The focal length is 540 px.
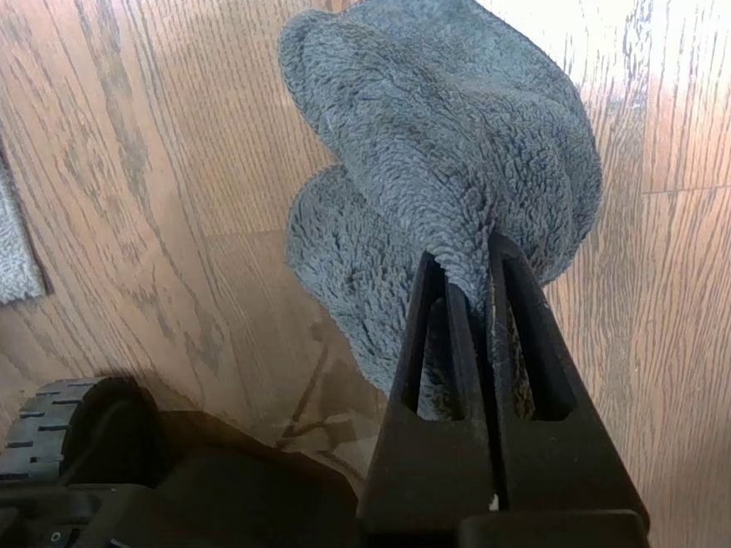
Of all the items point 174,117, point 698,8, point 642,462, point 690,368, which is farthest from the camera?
point 642,462

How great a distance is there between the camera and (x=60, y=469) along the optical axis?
45.5 cm

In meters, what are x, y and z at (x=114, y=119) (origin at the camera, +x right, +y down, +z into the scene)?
(-0.200, -0.125, 0.459)

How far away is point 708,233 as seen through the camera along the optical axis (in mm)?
445

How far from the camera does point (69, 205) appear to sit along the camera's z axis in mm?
494

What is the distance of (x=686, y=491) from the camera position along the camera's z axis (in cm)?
56.5

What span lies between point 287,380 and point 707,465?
458 mm

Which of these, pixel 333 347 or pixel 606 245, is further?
pixel 333 347

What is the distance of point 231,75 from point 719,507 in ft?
2.203

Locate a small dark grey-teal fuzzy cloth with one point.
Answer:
(434, 137)

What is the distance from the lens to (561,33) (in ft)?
1.296

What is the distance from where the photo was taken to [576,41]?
15.59 inches

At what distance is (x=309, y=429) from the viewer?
0.572 m

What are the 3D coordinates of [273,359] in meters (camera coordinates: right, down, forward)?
(-0.087, 0.082, 0.541)

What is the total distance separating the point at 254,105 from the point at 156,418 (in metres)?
0.337

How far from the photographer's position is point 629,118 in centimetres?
41.4

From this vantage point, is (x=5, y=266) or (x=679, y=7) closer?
(x=679, y=7)

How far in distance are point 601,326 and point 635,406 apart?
10.6 cm
